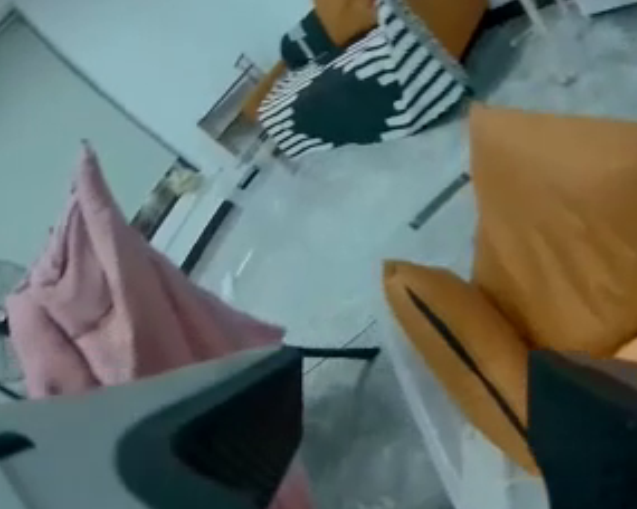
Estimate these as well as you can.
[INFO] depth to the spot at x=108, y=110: 2.64 m
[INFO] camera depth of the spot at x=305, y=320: 1.31 m
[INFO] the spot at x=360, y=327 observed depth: 1.06 m
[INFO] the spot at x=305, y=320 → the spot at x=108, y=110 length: 2.64 m
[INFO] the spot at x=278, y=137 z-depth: 2.37 m
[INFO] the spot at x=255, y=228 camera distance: 2.32 m
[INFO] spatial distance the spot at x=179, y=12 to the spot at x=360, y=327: 3.07 m
